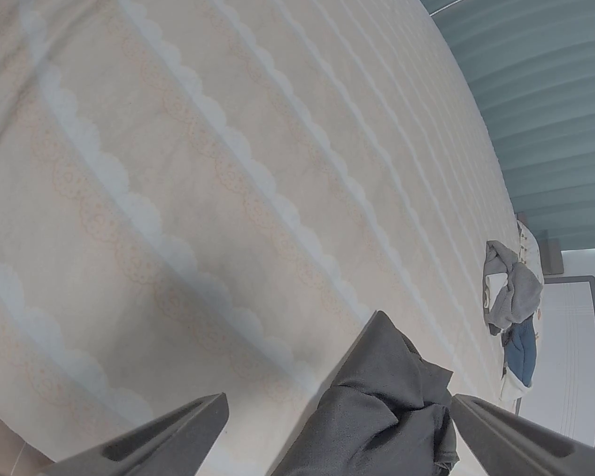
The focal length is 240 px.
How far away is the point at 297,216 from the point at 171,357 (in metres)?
0.13

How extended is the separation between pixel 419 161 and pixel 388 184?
11.1cm

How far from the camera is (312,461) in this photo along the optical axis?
0.405 ft

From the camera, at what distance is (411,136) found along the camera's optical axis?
32.7cm

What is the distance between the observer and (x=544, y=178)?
1.02 m

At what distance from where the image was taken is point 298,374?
0.16 m

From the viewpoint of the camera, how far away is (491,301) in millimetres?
418

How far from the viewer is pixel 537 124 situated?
35.63 inches

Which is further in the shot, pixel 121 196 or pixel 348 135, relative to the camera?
pixel 348 135

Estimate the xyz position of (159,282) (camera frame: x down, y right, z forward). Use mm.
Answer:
(21, -74, 122)

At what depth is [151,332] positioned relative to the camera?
0.11m

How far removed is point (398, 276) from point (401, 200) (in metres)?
0.09

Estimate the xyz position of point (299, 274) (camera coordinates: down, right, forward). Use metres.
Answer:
(0.026, 0.001, 0.176)

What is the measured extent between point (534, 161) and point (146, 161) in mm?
1750

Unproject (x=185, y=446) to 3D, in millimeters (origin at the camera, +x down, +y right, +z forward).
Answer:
(62, -38, 56)

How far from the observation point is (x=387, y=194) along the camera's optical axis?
261mm

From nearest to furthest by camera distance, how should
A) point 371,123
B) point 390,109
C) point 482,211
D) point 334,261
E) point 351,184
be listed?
1. point 334,261
2. point 351,184
3. point 371,123
4. point 390,109
5. point 482,211

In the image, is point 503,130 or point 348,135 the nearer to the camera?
point 348,135

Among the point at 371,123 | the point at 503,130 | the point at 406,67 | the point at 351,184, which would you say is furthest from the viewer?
the point at 503,130

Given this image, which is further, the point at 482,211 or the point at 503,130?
the point at 503,130

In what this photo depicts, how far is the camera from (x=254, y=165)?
17.3 centimetres

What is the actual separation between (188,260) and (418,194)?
0.29 metres

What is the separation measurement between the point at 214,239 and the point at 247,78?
13.3cm
